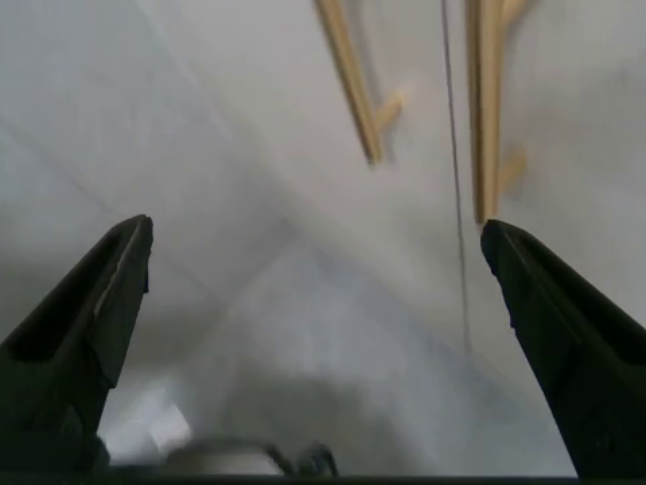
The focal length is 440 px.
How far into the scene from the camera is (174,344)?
870 mm

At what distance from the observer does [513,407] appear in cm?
67.4

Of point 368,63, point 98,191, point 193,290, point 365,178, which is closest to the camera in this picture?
point 368,63

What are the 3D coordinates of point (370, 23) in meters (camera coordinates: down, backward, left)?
(-0.099, -0.203, -0.021)

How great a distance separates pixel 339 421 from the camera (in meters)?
0.765

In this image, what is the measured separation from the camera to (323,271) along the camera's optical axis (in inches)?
35.14

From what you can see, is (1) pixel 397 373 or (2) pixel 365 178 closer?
(2) pixel 365 178

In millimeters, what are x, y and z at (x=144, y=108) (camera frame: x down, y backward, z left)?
(-173, -556, 230)

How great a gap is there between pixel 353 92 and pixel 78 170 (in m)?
0.459

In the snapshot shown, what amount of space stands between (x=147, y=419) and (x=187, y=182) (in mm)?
573

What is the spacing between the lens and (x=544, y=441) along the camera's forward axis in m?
0.643

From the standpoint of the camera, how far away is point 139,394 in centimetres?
93.7

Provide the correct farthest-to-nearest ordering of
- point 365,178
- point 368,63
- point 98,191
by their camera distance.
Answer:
point 98,191 → point 365,178 → point 368,63

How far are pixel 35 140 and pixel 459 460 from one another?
2.349 feet

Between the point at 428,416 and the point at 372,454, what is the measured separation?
0.361ft

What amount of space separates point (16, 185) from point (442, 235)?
1.614ft

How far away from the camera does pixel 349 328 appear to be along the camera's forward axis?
0.826m

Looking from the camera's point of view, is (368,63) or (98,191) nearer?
(368,63)

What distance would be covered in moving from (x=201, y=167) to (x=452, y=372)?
0.512m

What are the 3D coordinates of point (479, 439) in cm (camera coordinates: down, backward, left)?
(29.1, -67.2, -23.0)

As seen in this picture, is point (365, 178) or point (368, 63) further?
point (365, 178)

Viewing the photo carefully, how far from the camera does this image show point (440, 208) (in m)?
0.297

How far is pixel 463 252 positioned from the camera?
32.8cm
